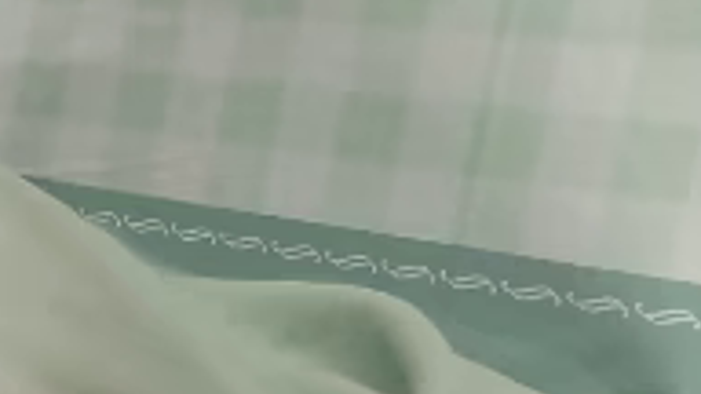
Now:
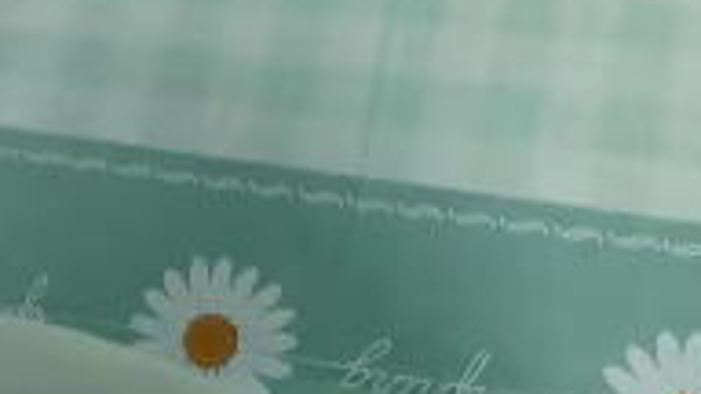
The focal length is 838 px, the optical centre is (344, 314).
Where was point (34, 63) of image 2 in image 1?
[92, 109]
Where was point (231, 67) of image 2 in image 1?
[306, 108]
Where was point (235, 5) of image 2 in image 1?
[312, 31]
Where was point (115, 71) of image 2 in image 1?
[176, 116]
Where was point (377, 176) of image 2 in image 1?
[480, 245]
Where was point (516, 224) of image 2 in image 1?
[660, 312]
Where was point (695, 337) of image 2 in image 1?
out of view
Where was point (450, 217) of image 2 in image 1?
[569, 300]
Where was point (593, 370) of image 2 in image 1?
out of view
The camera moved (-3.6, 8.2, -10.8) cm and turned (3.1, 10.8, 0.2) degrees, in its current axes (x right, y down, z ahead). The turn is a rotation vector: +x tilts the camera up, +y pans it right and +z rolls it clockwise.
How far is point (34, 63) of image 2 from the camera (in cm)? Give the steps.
In image 1: (92, 109)
Lens distortion: small
Corrected for the turn = (92, 109) rotated by (-3.1, -10.8, -0.2) degrees = (-89, 144)
Parallax in x = -89 - 34 = -123 px
Pixels from centre = -89 - 344 = -433 px
Depth = (focal length * move right - pixels from centre * move ahead) / parallax = (838 * (-3.6) - (-433) * (-10.8)) / (-123) = (-3016.8 - 4676.4) / (-123) = -7693.2 / (-123) = 62.5 cm
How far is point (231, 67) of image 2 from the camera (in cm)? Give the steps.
In image 1: (306, 108)
Lens distortion: small
Corrected for the turn = (306, 108) rotated by (-3.1, -10.8, -0.2) degrees = (145, 151)
Parallax in x = 145 - 231 = -86 px
Pixels from centre = 145 - 344 = -199 px
Depth = (focal length * move right - pixels from centre * move ahead) / parallax = (838 * (-3.6) - (-199) * (-10.8)) / (-86) = (-3016.8 - 2149.2) / (-86) = -5166 / (-86) = 60.1 cm
